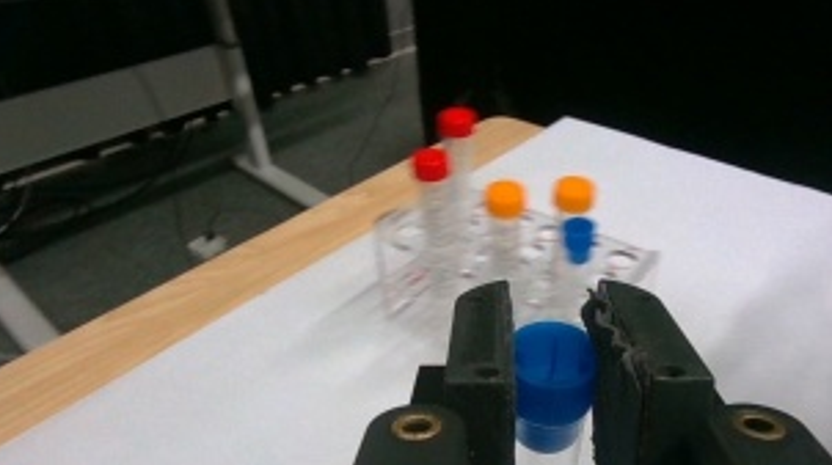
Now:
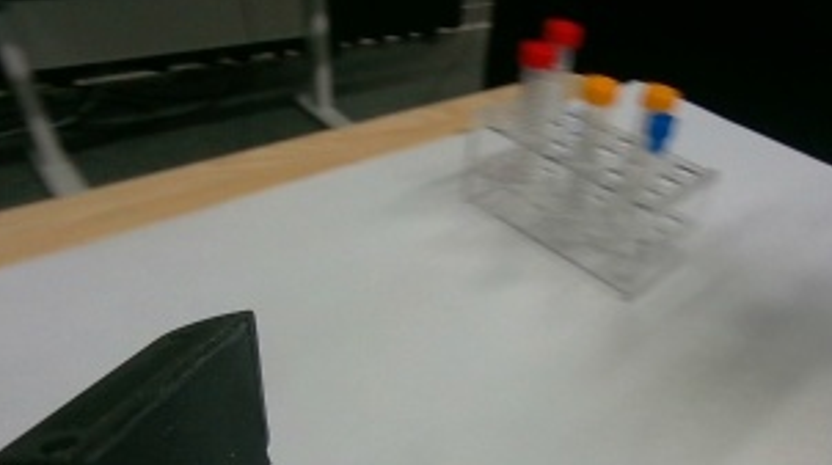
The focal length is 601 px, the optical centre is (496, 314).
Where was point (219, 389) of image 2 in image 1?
on the gripper
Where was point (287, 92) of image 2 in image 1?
[225, 156]
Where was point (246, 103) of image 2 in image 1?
[184, 175]
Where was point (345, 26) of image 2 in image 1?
[271, 77]
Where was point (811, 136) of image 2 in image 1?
[758, 125]
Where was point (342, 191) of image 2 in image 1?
[251, 333]
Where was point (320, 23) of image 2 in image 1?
[243, 83]
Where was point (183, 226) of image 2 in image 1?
[67, 424]
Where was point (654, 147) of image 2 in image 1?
[576, 256]
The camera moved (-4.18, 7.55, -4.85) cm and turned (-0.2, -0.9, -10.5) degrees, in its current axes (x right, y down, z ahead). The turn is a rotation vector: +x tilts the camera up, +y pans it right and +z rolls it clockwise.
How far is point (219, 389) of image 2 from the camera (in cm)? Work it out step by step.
Same point in image 1: it moves with the camera, so can't triangulate
Depth by eye ≈ 7.8 cm
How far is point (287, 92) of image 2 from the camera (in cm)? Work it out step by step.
Same point in image 1: (225, 156)
Lens distortion: small
Corrected for the turn = (225, 156) rotated by (0.2, 0.9, 10.5) degrees = (269, 109)
Disparity in x = 269 − 287 = -18 px
Pixels from centre = 269 − 496 = -227 px
Depth = (focal length × move right − pixels from centre × move ahead) / disparity = (601 × (-4.18) − (-227) × (-4.85)) / (-18) = (-2512.18 − 1100.95) / (-18) = -3613.13 / (-18) = 200.7 cm
